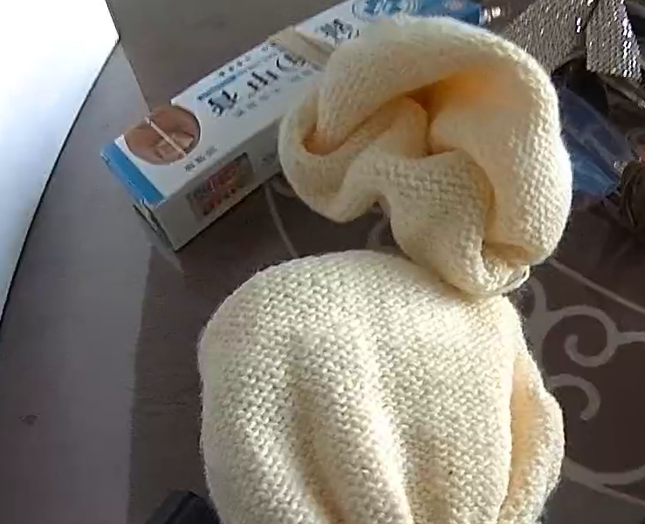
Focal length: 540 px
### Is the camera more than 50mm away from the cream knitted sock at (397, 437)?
yes

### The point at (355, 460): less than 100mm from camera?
yes

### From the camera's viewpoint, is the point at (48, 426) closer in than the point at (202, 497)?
no

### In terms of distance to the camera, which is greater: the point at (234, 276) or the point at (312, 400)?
The point at (234, 276) is further.

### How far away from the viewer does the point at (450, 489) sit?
Estimated at 66mm.

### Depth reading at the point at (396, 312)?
About 79mm from the camera.

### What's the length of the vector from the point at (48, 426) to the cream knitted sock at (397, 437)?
roughly 108mm

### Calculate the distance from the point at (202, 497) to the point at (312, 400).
They're about 50mm apart.

